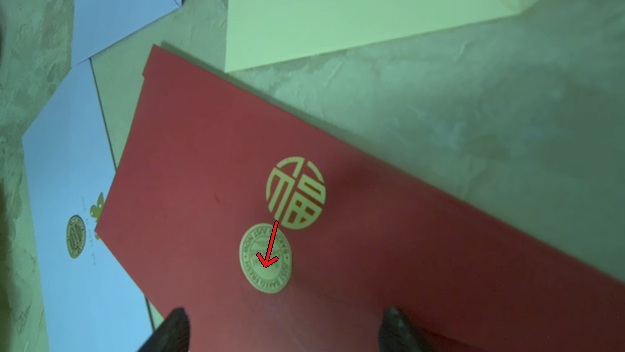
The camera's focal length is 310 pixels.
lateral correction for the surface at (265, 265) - left by 0.009 metres
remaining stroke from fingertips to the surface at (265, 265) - 0.030 metres
